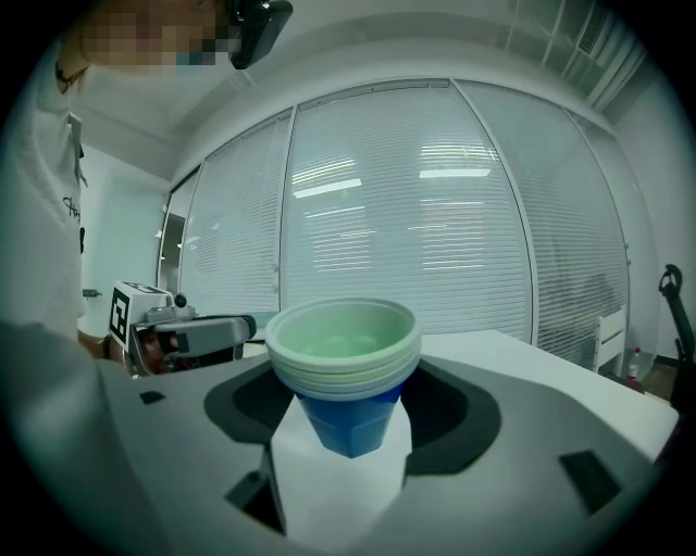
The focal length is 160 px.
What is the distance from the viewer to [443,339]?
1.553ft

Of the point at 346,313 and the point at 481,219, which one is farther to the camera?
the point at 481,219

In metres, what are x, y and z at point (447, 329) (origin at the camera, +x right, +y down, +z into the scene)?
(0.381, 0.219, 0.531)

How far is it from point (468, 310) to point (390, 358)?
641mm

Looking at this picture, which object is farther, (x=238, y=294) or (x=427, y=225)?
(x=238, y=294)

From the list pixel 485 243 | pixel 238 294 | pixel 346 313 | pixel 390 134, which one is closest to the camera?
pixel 346 313

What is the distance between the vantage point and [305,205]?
732 millimetres

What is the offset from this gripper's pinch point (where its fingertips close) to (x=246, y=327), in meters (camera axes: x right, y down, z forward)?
(-0.089, 0.002, 0.035)

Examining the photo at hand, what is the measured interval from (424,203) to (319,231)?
0.46 metres

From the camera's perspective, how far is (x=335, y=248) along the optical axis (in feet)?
2.21

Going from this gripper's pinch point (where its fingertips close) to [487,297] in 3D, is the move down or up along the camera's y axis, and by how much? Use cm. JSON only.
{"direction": "down", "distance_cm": 4.6}

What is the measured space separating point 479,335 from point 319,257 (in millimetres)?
680

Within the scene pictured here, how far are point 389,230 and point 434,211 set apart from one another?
0.653 ft

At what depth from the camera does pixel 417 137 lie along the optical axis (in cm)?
62.4

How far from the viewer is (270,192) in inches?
31.48

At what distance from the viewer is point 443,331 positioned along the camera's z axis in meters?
0.53

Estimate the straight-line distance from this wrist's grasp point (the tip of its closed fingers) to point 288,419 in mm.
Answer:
193

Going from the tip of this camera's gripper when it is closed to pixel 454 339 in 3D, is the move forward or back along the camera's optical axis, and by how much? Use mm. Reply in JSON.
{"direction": "forward", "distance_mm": 350}

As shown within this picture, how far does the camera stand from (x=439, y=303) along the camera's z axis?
0.55 metres

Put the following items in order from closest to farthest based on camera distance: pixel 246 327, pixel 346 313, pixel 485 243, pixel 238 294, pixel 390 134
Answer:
pixel 346 313, pixel 246 327, pixel 485 243, pixel 390 134, pixel 238 294

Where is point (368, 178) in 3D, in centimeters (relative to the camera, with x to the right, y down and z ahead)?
(10.3, -40.9, 66.6)

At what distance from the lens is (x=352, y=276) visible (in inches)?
25.30

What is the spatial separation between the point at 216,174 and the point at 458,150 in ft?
5.32

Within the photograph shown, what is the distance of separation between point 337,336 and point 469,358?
411mm

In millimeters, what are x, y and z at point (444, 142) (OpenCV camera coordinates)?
(470, -608, 587)

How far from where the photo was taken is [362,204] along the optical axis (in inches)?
26.01
